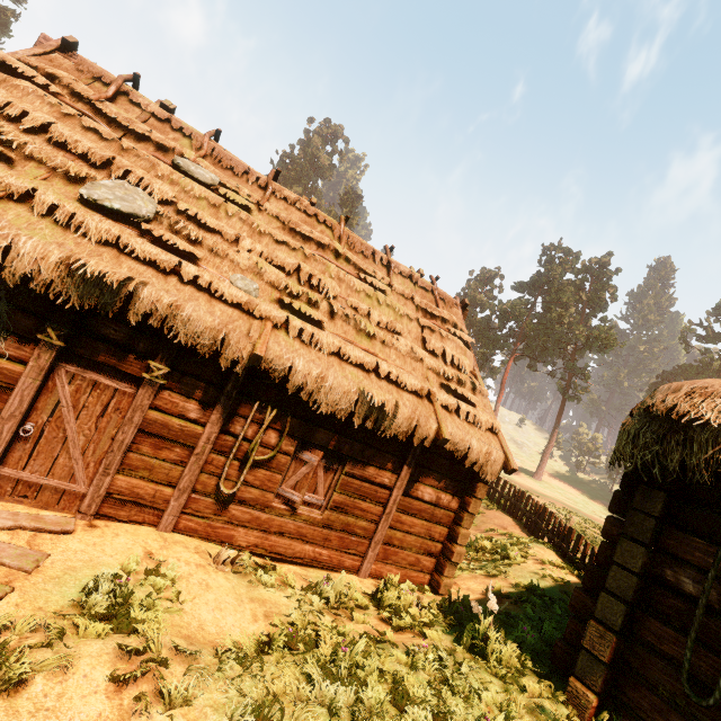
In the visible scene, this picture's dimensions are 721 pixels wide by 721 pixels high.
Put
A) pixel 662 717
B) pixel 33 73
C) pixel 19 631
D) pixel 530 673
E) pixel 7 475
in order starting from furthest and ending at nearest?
1. pixel 33 73
2. pixel 7 475
3. pixel 530 673
4. pixel 662 717
5. pixel 19 631

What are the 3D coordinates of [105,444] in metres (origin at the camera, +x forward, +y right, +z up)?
(5.70, -4.03, -1.33)

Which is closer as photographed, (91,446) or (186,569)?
(186,569)

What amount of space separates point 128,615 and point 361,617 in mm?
3428

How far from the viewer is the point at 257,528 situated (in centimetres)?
662

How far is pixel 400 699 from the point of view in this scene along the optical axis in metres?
3.81

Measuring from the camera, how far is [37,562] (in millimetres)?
4160

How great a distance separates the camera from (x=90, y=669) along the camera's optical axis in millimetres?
2914

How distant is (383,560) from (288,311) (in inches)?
221

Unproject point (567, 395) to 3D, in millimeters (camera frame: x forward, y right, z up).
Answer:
(52125, 29890, -5131)

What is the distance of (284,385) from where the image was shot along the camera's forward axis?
663cm

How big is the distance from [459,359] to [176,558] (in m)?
7.88

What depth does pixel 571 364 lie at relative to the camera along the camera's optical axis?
2061 inches

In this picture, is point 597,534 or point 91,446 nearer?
point 91,446

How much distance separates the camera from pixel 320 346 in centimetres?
686

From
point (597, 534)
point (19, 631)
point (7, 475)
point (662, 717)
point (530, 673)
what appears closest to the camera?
point (19, 631)

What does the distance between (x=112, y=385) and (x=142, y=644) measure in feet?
12.6

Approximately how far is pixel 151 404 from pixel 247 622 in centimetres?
349

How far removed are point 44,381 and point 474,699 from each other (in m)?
7.07

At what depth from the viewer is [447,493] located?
8.28 m

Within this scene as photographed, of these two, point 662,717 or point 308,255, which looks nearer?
point 662,717

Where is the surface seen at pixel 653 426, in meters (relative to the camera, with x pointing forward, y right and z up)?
(4.75, 3.87, -0.87)

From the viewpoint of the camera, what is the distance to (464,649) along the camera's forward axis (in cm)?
510
